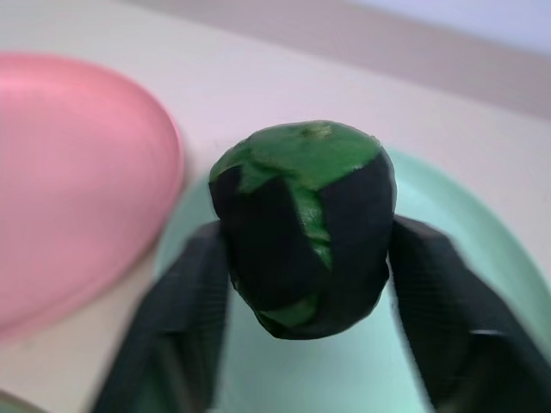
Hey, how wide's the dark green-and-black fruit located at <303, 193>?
Approx. 0.043 m.
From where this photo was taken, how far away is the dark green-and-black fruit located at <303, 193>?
Approx. 0.073 m.
